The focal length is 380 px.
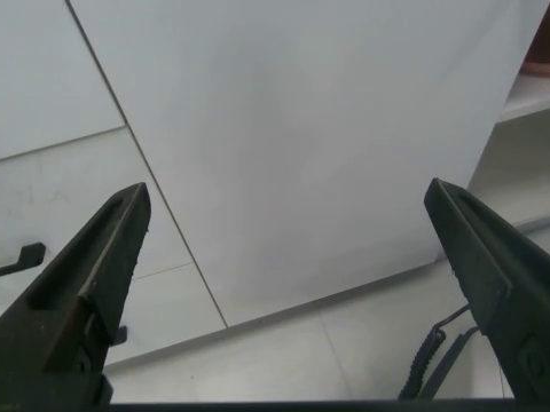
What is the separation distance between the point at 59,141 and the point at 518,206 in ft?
2.64

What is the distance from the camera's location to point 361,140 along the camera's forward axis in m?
0.41

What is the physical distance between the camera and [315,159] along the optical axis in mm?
414

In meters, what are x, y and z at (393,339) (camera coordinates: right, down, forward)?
(0.230, 0.261, 0.733)

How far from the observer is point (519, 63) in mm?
404

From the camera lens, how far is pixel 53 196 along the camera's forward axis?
340 millimetres

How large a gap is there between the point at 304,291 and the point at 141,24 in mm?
491

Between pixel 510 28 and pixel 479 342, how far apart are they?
1.905 ft

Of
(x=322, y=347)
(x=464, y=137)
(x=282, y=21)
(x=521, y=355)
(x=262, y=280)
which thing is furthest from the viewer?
(x=322, y=347)

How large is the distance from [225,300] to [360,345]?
12.26 inches

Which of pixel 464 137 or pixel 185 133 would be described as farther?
pixel 464 137

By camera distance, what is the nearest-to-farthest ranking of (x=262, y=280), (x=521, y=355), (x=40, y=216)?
(x=521, y=355), (x=40, y=216), (x=262, y=280)

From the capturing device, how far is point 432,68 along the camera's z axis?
1.221 feet

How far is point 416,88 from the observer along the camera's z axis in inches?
15.17

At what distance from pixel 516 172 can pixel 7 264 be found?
35.78 inches

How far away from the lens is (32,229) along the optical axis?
36.1 cm

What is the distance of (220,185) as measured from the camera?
0.40 metres

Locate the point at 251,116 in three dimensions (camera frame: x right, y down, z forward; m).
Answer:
(-0.023, -0.082, 0.345)

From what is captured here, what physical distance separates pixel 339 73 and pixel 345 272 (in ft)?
1.26

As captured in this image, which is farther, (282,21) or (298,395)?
(298,395)

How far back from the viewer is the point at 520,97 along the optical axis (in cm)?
49.9

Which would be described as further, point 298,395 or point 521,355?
point 298,395

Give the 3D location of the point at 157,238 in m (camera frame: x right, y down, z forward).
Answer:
(-0.137, 0.038, 0.426)
